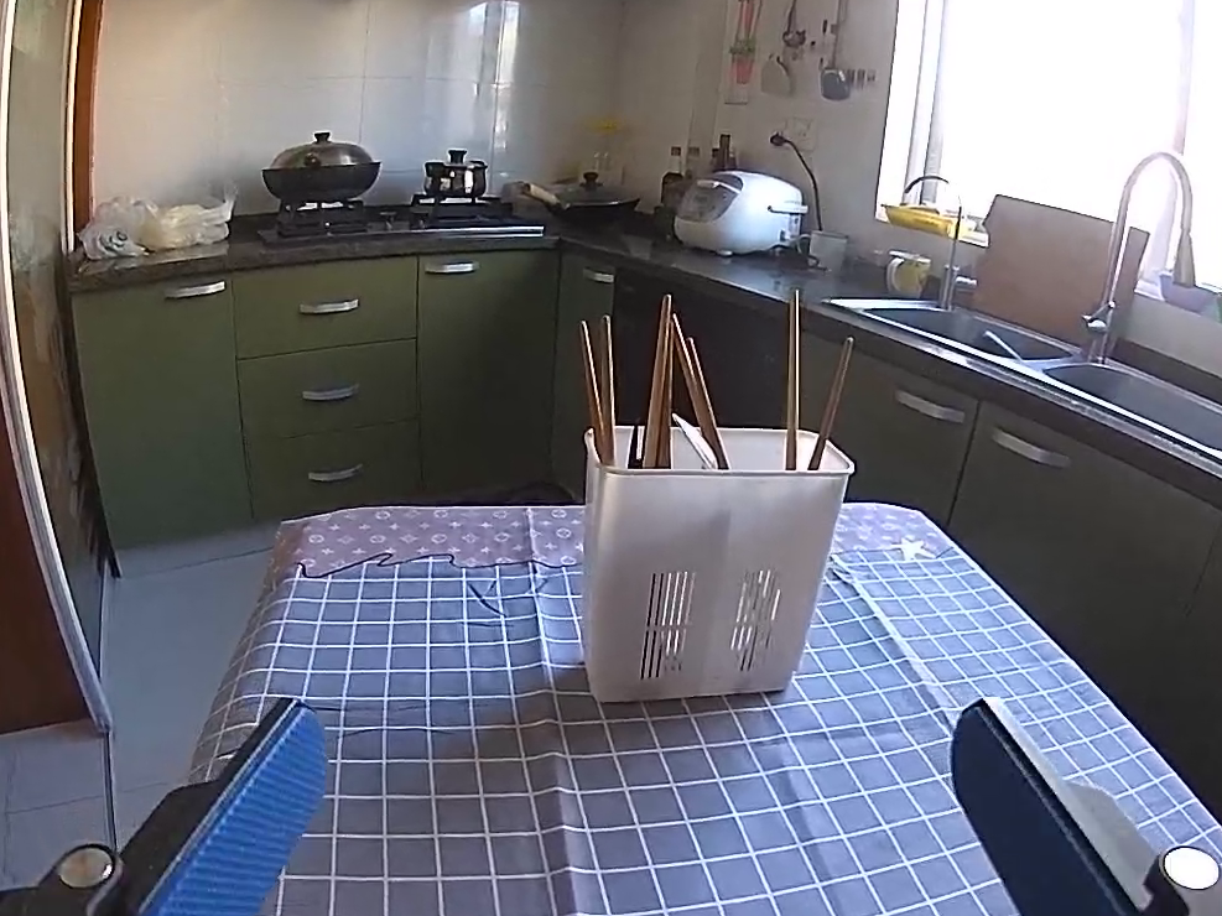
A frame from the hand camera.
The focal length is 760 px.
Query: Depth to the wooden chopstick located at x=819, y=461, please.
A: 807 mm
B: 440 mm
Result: B
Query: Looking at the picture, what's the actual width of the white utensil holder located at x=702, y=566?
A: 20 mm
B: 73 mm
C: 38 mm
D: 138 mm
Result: D
